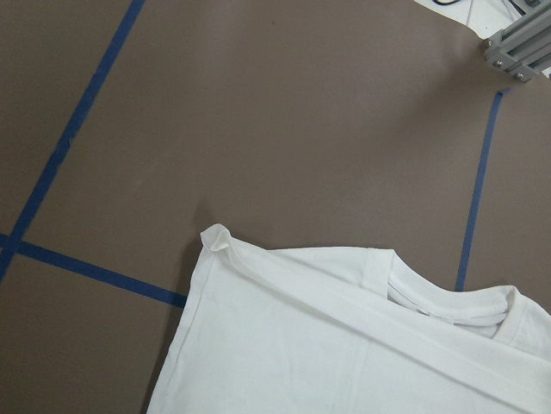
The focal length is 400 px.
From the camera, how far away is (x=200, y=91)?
0.37 meters

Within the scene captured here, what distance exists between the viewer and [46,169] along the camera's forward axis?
320 millimetres

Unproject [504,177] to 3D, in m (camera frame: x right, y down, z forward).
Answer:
(0.263, -0.037, 0.461)

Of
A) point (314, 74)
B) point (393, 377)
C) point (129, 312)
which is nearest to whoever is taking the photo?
point (129, 312)

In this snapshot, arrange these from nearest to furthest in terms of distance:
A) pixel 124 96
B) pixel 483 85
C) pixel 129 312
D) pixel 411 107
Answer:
pixel 129 312
pixel 124 96
pixel 411 107
pixel 483 85

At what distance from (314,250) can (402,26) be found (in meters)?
0.28

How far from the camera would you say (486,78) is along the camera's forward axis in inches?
18.84

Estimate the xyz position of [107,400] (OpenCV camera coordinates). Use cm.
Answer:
(-12.9, 14.6, 30.4)

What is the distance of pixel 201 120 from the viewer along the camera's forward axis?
1.198 feet

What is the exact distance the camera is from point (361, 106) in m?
0.42

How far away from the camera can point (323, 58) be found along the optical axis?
416 mm

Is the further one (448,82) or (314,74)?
(448,82)

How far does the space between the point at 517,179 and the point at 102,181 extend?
0.45 meters

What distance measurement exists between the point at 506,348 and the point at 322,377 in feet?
0.69

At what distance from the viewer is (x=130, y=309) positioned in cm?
32.0

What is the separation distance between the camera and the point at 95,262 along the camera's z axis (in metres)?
0.32

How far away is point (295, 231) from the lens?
37.4 cm

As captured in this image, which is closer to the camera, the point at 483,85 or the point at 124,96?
the point at 124,96

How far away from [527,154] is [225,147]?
0.36 metres

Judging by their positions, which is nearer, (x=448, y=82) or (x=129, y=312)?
(x=129, y=312)

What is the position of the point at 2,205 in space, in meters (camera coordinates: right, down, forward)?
(-0.210, -0.003, 0.306)

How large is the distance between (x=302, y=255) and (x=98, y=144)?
0.20 meters

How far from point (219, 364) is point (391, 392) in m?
0.16
